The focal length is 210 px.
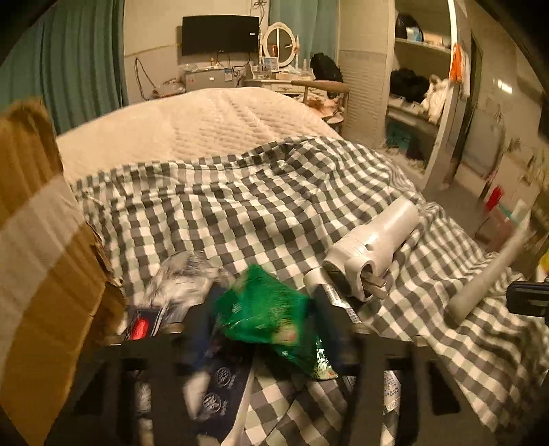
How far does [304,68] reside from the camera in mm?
1655

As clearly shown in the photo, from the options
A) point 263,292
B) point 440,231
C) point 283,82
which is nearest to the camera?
point 263,292

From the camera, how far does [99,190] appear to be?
0.598 ft

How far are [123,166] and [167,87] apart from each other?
1.68 m

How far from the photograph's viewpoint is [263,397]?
92 millimetres

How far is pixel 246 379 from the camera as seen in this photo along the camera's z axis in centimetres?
9.1

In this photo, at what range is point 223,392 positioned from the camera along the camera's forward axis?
8.0cm

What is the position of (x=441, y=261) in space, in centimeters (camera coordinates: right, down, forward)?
(16.2, 2.3, 14.4)

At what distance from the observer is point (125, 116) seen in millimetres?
295

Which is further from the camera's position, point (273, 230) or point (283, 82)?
point (283, 82)

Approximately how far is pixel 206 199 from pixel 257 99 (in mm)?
237

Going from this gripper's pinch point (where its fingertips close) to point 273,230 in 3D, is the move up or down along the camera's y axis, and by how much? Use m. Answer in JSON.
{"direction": "up", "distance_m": 0.039}

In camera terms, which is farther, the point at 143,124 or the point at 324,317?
the point at 143,124

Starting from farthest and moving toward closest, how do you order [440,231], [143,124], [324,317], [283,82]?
[283,82], [143,124], [440,231], [324,317]

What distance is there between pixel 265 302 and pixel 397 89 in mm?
2276

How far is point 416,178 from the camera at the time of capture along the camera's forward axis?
1605mm

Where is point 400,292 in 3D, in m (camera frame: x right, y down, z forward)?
(0.100, 0.042, 0.131)

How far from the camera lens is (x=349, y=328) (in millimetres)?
72

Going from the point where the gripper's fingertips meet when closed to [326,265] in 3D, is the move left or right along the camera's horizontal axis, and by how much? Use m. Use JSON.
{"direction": "right", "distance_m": 0.041}

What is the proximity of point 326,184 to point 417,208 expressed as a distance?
0.324 ft

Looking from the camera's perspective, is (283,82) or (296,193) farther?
(283,82)

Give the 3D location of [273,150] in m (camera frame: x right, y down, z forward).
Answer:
(0.009, -0.102, 0.241)

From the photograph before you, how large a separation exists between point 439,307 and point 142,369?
18.5 centimetres

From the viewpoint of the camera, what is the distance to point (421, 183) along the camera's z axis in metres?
1.57

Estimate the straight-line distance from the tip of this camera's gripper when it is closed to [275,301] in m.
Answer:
0.03

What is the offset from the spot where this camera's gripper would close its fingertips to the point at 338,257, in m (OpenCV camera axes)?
(0.048, -0.020, 0.003)

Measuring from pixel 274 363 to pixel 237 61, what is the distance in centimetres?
224.1
